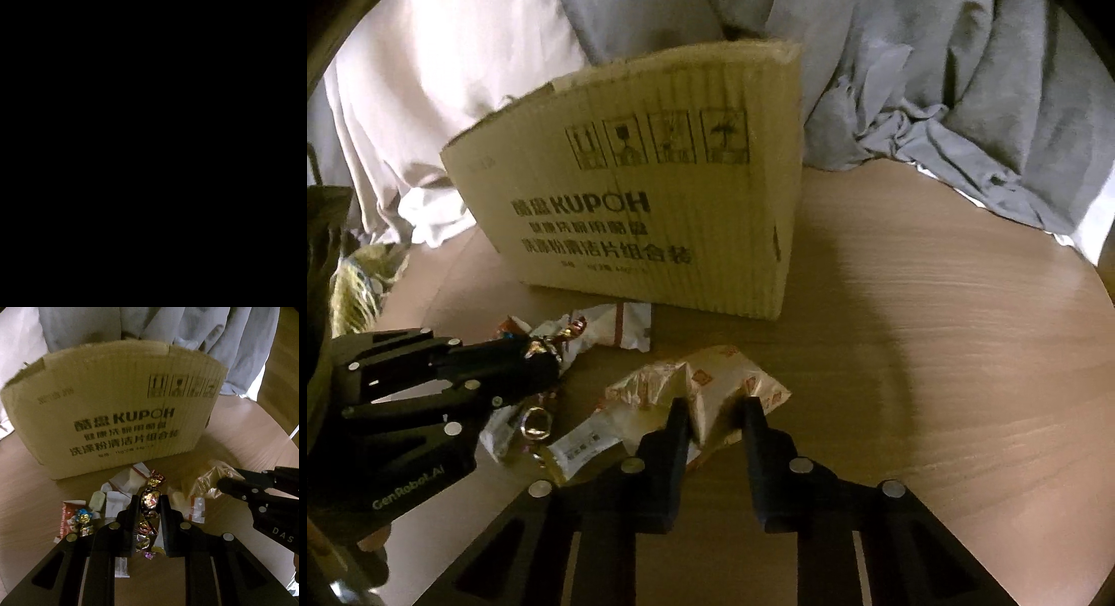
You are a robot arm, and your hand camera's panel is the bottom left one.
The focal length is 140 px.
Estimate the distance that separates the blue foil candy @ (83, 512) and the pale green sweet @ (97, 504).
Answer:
About 0.022 metres.
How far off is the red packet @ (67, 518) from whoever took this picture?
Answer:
Maybe 0.133 metres.
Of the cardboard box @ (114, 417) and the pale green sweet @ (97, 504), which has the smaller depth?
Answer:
The cardboard box, by the look of it.
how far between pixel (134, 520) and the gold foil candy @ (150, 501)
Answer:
Just about 0.033 metres.
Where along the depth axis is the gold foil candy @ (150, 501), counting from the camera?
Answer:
0.116 metres, roughly.
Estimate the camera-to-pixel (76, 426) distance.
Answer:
I'd say 0.118 metres.
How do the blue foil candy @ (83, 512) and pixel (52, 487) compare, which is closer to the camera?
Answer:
The blue foil candy @ (83, 512) is nearer the lens.
